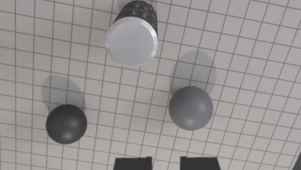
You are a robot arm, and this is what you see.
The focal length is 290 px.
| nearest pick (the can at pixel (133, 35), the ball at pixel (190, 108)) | the can |
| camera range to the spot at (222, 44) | 42 centimetres |
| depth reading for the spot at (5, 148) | 50 centimetres |
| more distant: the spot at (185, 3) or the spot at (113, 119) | the spot at (113, 119) |
